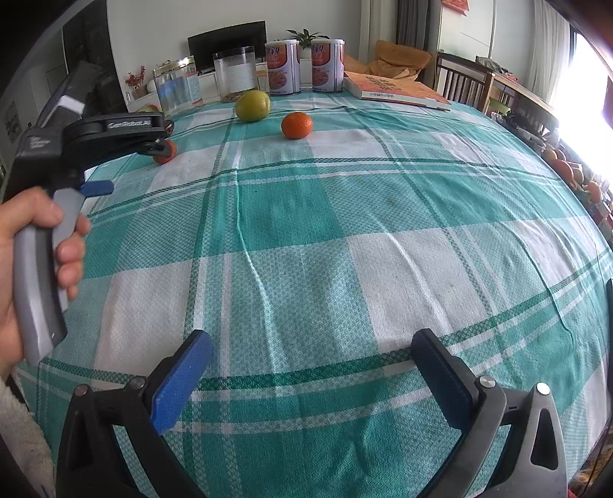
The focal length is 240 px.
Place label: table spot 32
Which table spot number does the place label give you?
Table spot 32

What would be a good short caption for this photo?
Fruit and containers on a checked tablecloth

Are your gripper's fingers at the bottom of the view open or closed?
Your gripper's fingers are open.

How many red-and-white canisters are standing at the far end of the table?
There are two red-and-white canisters.

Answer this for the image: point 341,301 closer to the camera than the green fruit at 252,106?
Yes.

